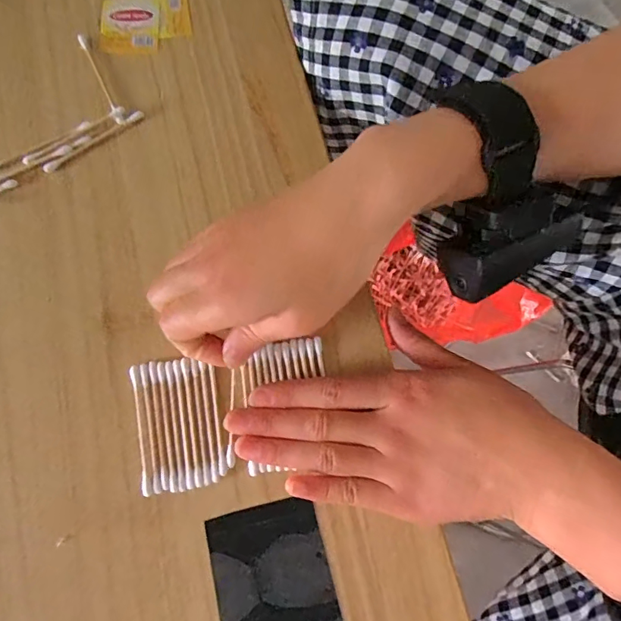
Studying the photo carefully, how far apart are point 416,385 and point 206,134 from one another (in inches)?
8.07

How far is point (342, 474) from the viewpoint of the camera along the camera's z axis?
0.805 ft

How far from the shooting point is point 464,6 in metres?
0.265

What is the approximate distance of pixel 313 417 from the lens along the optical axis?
25.3cm

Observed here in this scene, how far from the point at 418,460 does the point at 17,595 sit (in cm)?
22.2

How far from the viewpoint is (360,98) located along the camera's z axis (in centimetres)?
29.7

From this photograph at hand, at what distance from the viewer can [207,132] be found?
303mm

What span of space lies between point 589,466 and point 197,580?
204 mm

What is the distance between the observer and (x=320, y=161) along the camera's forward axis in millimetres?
300

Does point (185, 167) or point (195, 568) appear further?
point (185, 167)

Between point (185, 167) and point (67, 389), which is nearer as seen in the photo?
point (67, 389)

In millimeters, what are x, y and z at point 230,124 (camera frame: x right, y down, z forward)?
(-52, -122, 306)

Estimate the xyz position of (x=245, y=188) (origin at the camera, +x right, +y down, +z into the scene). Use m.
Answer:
(-0.041, -0.077, 0.296)

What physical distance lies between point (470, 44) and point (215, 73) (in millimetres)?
162

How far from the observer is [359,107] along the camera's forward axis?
304mm

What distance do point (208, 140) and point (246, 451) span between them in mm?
195

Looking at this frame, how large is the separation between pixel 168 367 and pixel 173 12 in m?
0.244

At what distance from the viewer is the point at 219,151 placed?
30.1 cm

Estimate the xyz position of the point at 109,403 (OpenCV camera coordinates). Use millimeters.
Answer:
(-115, 53, 268)

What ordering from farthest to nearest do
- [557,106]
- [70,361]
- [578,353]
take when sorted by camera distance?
[578,353]
[70,361]
[557,106]

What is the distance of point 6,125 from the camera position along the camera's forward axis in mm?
301

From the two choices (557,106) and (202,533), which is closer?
(557,106)

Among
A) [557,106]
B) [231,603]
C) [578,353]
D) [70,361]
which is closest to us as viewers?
[557,106]
